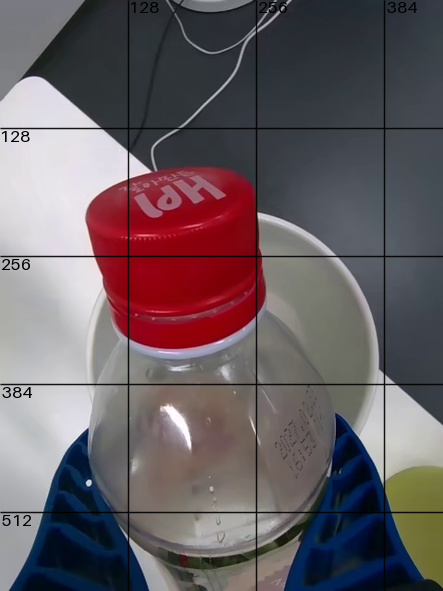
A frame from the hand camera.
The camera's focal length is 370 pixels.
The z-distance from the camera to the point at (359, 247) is 1.20 meters.
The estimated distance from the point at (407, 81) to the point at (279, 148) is 0.48 meters.
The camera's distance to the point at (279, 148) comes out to 1.28 meters.
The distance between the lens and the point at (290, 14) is 1.34 meters.
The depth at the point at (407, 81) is 1.23 meters.
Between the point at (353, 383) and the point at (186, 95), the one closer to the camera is the point at (353, 383).
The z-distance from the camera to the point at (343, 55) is 1.28 meters.
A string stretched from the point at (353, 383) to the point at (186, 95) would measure 1.41 meters.
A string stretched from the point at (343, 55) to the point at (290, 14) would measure 0.27 meters.
